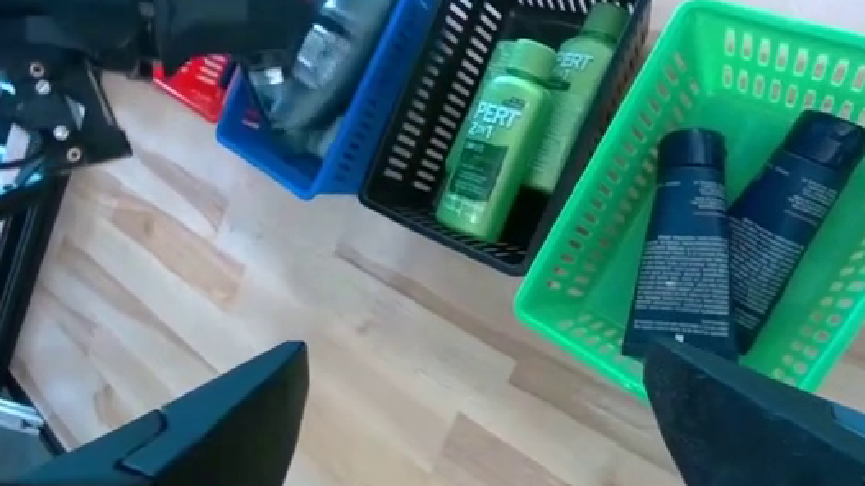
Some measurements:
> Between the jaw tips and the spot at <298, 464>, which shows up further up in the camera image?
The jaw tips
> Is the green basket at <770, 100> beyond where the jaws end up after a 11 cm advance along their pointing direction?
Yes
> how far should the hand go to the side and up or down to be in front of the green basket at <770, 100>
Right by 13.8 cm, up by 4.7 cm
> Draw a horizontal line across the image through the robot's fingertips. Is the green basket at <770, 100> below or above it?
Above
